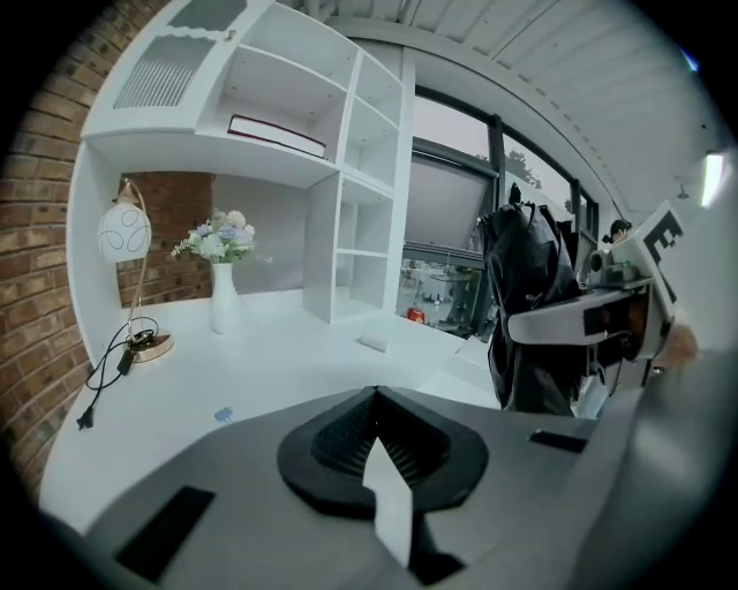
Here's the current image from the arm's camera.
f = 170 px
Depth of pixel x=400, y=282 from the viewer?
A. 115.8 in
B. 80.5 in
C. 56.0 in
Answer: C
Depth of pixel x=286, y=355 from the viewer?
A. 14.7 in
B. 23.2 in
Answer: A
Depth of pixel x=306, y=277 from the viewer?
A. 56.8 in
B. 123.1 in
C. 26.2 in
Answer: C
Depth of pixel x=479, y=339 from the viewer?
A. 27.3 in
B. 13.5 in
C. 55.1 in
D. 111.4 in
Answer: C
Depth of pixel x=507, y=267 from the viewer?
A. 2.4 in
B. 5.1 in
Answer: B
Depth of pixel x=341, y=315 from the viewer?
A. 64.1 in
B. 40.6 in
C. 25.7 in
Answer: C
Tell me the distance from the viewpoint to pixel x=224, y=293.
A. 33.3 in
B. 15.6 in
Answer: B
